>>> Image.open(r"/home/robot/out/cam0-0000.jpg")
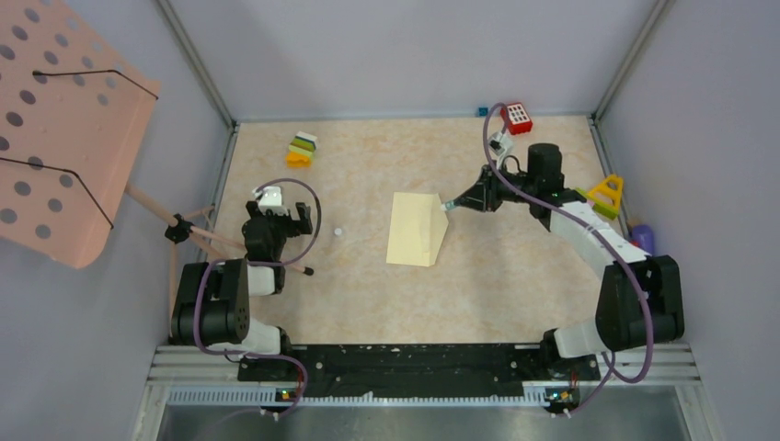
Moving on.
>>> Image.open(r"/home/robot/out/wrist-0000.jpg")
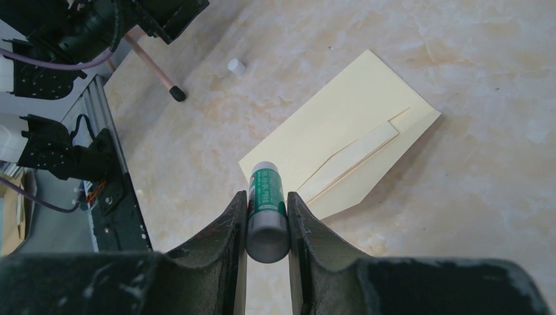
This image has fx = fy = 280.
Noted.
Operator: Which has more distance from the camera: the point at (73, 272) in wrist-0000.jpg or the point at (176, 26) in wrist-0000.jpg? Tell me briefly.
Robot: The point at (176, 26) in wrist-0000.jpg.
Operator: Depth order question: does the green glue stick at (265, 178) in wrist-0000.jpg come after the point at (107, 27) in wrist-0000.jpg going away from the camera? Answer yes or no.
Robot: no
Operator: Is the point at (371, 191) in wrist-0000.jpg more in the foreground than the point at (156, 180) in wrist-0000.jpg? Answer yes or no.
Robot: yes
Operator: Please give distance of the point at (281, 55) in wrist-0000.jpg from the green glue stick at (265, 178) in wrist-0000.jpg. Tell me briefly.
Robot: 30.0 centimeters or so.
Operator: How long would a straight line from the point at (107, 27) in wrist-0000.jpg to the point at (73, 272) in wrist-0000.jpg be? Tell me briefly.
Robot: About 46.4 centimeters.
